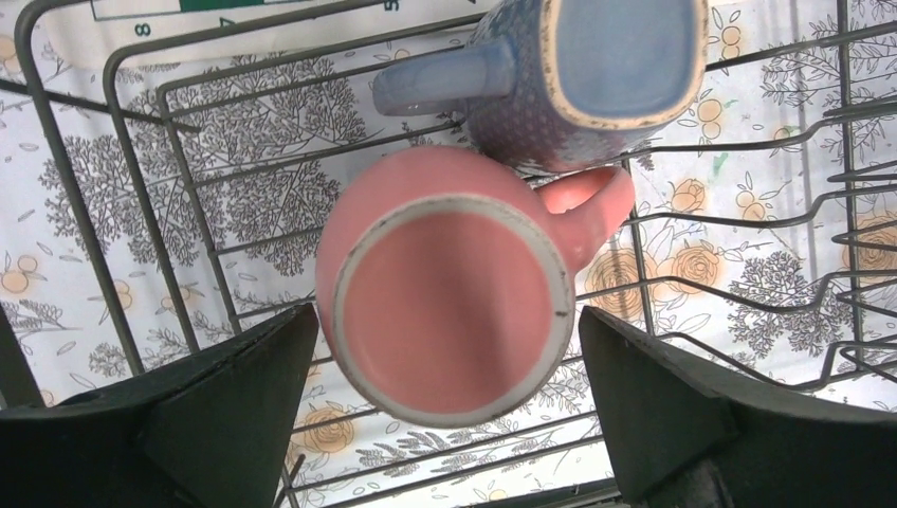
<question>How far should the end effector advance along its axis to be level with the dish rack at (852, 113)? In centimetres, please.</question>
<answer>11.5 cm</answer>
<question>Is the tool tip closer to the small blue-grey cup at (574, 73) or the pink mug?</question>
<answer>the pink mug</answer>
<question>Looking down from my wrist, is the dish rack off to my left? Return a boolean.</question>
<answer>false</answer>
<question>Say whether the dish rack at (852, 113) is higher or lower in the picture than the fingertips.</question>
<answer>higher</answer>
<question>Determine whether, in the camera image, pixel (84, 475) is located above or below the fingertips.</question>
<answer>below</answer>
